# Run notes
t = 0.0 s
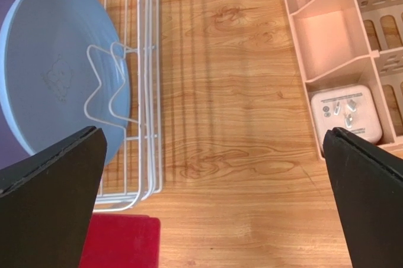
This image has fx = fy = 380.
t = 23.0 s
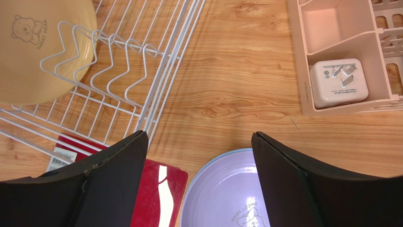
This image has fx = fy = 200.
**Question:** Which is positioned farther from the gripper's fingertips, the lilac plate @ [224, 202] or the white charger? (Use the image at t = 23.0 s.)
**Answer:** white charger

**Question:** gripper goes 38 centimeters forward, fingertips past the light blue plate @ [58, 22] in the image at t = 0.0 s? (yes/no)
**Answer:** yes

